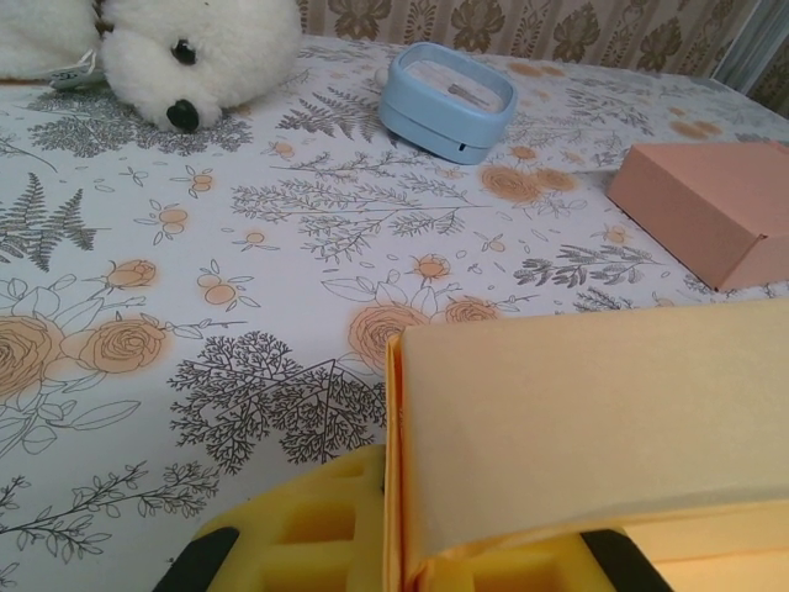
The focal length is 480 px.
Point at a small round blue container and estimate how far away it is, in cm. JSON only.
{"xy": [439, 114], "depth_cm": 31.3}
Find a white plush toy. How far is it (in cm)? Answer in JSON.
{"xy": [185, 61], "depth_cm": 27.0}
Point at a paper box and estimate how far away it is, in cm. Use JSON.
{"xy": [538, 428], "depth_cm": 6.1}
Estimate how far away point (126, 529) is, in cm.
13.8
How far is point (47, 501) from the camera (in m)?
0.14
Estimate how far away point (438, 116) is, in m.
0.32
